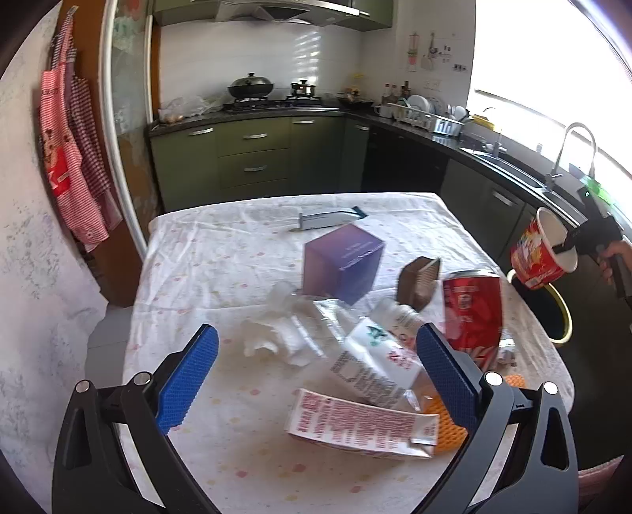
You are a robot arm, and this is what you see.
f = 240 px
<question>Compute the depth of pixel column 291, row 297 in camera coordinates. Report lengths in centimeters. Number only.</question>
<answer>22.6</answer>
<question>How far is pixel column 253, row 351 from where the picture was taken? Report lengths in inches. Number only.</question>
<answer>7.9</answer>
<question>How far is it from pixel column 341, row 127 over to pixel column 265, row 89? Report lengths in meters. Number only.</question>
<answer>0.585</answer>
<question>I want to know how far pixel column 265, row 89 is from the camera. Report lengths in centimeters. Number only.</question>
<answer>129.0</answer>
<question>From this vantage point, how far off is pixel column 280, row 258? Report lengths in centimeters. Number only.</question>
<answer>35.0</answer>
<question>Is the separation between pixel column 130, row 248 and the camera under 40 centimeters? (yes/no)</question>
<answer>no</answer>
